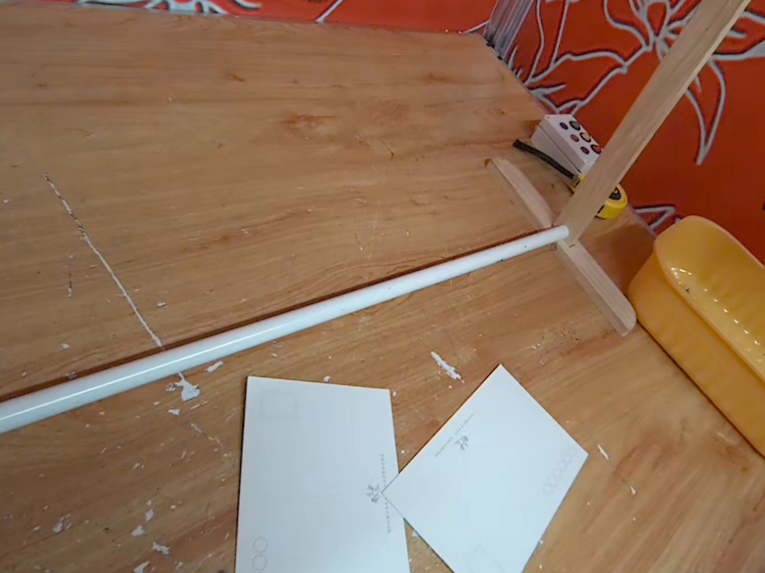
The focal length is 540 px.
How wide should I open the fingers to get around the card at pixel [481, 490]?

About 9.3 cm.

